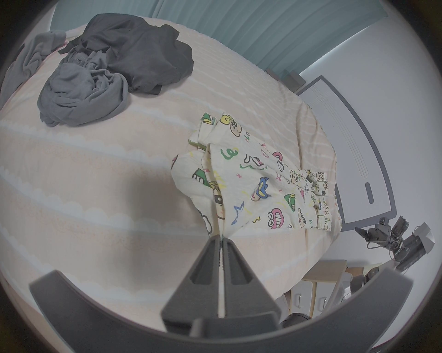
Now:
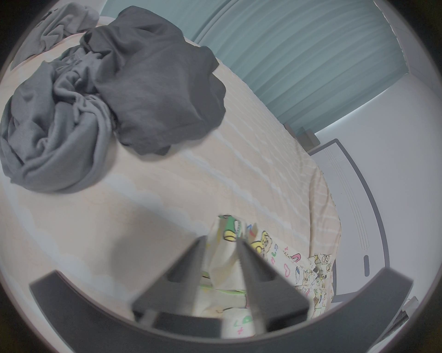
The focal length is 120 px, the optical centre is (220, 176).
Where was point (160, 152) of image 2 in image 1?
[156, 89]
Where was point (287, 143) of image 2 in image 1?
[268, 84]
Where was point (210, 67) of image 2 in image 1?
[173, 37]
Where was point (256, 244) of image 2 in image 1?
[222, 118]
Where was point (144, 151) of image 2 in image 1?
[147, 89]
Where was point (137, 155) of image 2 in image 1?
[142, 95]
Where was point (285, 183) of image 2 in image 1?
[262, 110]
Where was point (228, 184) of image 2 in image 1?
[204, 104]
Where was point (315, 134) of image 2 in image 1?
[299, 74]
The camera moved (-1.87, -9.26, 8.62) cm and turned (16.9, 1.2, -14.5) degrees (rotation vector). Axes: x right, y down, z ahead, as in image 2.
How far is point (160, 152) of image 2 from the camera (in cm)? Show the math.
Match in image 1: (156, 89)
Lens distortion: too large to triangulate
Depth ≈ 11.7 cm
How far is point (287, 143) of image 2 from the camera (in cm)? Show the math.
Match in image 1: (268, 84)
Lens distortion: too large to triangulate
Depth ≈ 72.3 cm
